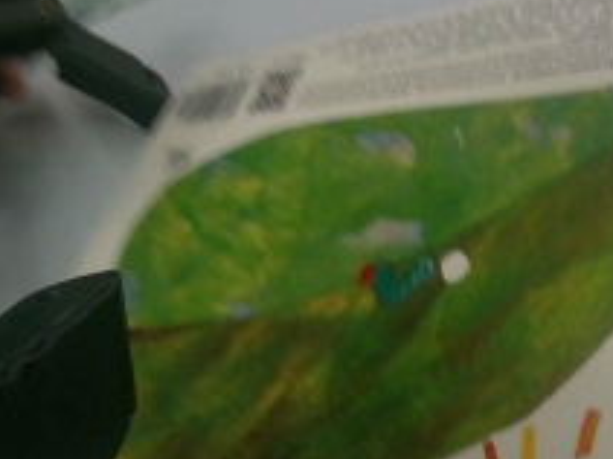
- The spot at pixel (56, 251) — depth?
(A) 0.145 m
(B) 0.326 m
(C) 0.217 m
- (C) 0.217 m
- The spot at pixel (114, 120) — depth?
(A) 0.412 m
(B) 0.708 m
(C) 0.240 m
(D) 0.140 m
- (C) 0.240 m
- The spot at pixel (143, 283) — depth?
(A) 0.346 m
(B) 0.085 m
(C) 0.172 m
(D) 0.697 m
- (C) 0.172 m
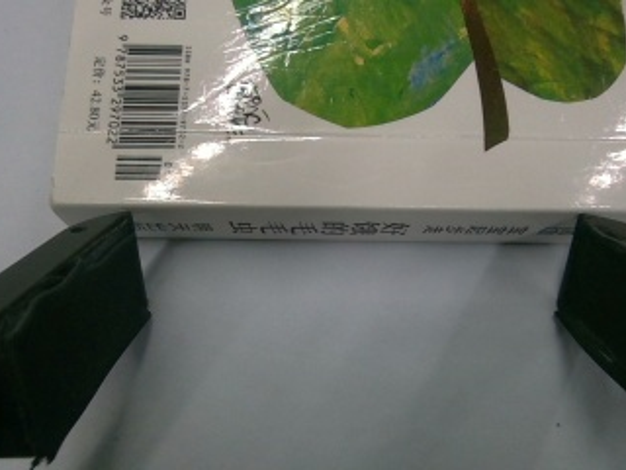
- The spot at pixel (536, 118) — depth?
(A) 0.126 m
(B) 0.082 m
- (B) 0.082 m
- The spot at pixel (605, 361) — depth?
(A) 0.050 m
(B) 0.073 m
(C) 0.156 m
(D) 0.107 m
- (B) 0.073 m
- The spot at pixel (313, 394) — depth?
(A) 0.039 m
(B) 0.090 m
(C) 0.059 m
- (B) 0.090 m
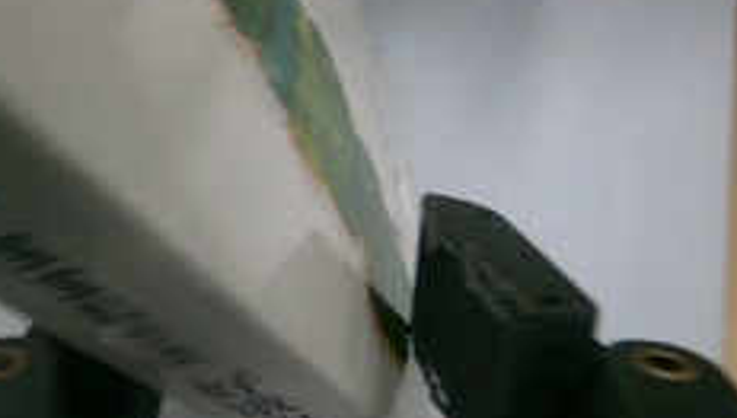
- The spot at pixel (1, 282) — depth?
(A) 0.102 m
(B) 0.025 m
(C) 0.207 m
(D) 0.050 m
- (D) 0.050 m
- The spot at pixel (693, 272) — depth?
(A) 0.342 m
(B) 0.180 m
- (B) 0.180 m
- The spot at pixel (614, 336) — depth?
(A) 0.312 m
(B) 0.162 m
- (B) 0.162 m
